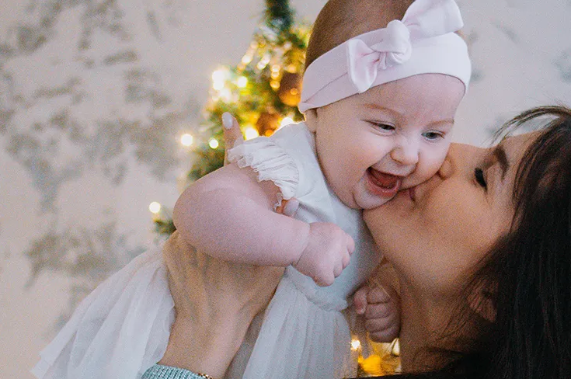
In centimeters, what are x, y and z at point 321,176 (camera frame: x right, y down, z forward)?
(6, -2, 121)

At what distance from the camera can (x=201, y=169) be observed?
2.12 metres

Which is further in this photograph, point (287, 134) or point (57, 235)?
point (57, 235)

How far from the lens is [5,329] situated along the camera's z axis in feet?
9.65

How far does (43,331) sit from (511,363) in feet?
8.15

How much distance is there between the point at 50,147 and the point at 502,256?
2.51 meters

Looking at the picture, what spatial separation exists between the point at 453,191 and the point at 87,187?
7.53ft

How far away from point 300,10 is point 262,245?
6.99 ft

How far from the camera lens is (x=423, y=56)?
1.14 meters

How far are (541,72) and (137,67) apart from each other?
69.4 inches

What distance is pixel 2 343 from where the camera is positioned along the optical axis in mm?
2915

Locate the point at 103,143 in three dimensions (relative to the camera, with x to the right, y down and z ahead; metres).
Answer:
(-0.83, -0.21, 3.08)

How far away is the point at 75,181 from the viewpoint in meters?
3.07

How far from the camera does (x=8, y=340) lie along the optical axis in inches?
115

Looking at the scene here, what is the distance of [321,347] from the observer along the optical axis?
1.24 meters

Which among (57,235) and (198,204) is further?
(57,235)

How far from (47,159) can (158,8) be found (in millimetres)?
862

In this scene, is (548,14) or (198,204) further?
(548,14)

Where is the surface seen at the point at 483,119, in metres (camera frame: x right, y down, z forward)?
(0.82, -0.29, 2.77)

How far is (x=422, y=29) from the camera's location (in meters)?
1.12

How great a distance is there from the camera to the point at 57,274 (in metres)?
3.03
